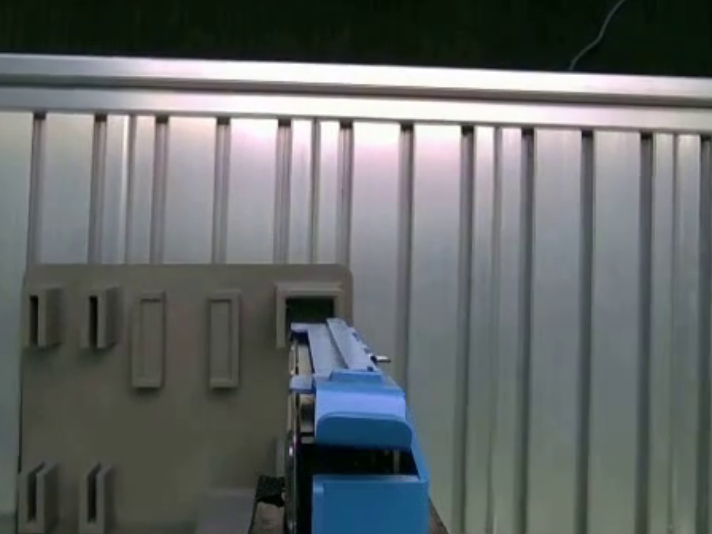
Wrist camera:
Estimate depth: the spot at pixel <226, 518>. Answer in cm. Answer in JSON. Answer: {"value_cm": 35}
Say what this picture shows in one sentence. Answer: The picture shows a blue gripper-like device reaching toward a beige slotted panel set against a ribbed metal surface.
Estimate the true distance between the spot at pixel <576, 406> and the spot at pixel <226, 518>. Answer in cm. Answer in JSON. Answer: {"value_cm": 23}
How far does the holder at <162, 388> lie from the point of view of this shot, in cm? Answer in JSON. Answer: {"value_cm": 39}
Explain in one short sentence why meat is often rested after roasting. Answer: Resting helps the meat hold on to more of its juices when it is cut.
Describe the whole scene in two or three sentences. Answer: A silvery, ribbed metal surface fills most of the view, with a dark area above its top edge. A grayish-beige panel with raised rectangular slots sits in front of it on the left. A bright blue gripper-like device extends up from the bottom of the picture toward an opening in the panel.
If you measured straight from the spot at pixel <16, 391> to the holder at <162, 388> with a ruler, what would you get, in cm? Answer in JSON. Answer: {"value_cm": 10}
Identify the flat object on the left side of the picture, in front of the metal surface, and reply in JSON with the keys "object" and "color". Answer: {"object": "panel with raised rectangular slots", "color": "grayish beige"}
